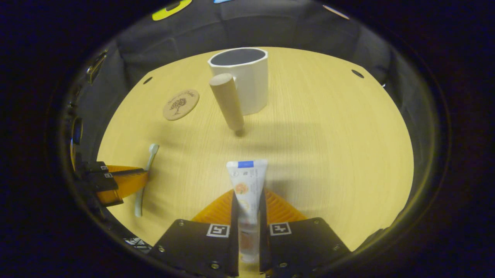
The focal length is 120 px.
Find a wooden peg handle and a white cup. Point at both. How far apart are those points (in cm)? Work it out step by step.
Wooden peg handle: at (227, 102), depth: about 10.5 cm
White cup: at (243, 85), depth: about 12.8 cm
Difference across the image: about 3.6 cm
Depth difference = 12.8 - 10.5 = 2.3 cm
Distance = sqrt(difference across the image^2 + depth difference^2) = sqrt(3.6^2 + 2.3^2) = 4.3 cm
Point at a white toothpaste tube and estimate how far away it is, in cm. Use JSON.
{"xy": [247, 181], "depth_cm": 12.7}
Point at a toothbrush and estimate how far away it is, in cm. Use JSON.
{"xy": [151, 160], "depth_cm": 16.5}
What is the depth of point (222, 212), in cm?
9.0
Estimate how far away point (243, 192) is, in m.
0.122
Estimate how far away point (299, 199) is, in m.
0.127
